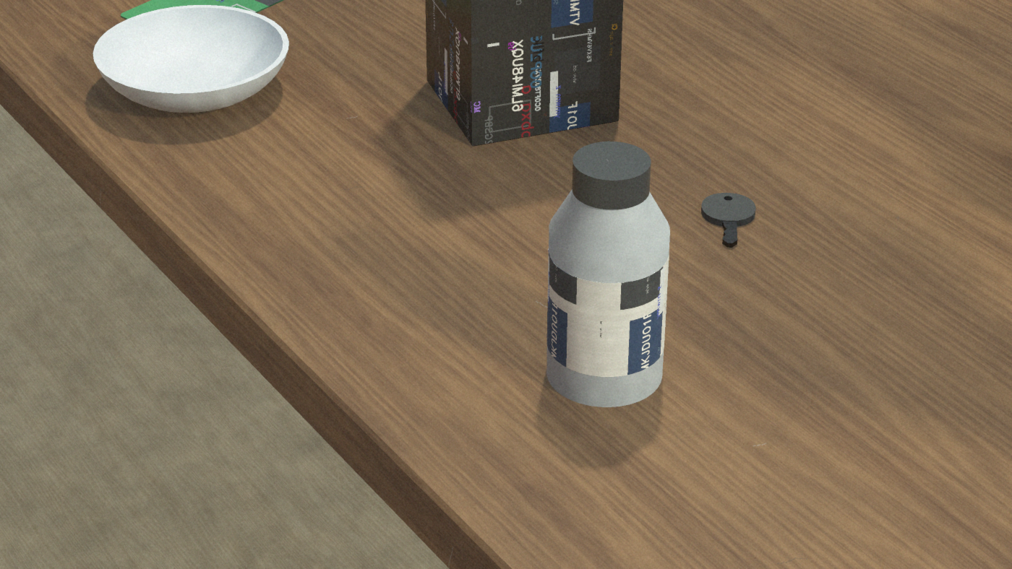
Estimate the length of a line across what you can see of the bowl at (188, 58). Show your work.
True size ≈ 9.5 cm
Edges: (94, 58), (285, 58)
Size in the image = 285 − 94 = 191 px
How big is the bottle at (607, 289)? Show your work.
True size ≈ 10.7 cm
Edges: (604, 407), (611, 142)
Size in the image = √((611 − 604)² + (407 − 142)²) = 265 px
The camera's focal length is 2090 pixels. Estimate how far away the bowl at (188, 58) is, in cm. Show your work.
Distance from the camera = focal length × true size ÷ size in the image = 2090 × 9.5 ÷ 191 = 104.0 cm
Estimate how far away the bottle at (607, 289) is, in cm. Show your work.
Distance from the camera = focal length × true size ÷ size in the image = 2090 × 10.7 ÷ 265 = 84.4 cm
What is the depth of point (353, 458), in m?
0.84
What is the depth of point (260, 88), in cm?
103.0
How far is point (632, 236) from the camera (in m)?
0.80
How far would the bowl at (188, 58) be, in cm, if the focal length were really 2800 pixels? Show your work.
Distance from the camera = focal length × true size ÷ size in the image = 2800 × 9.5 ÷ 191 = 139.3 cm
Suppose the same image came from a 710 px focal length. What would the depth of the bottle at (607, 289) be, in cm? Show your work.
Distance from the camera = focal length × true size ÷ size in the image = 710 × 10.7 ÷ 265 = 28.7 cm
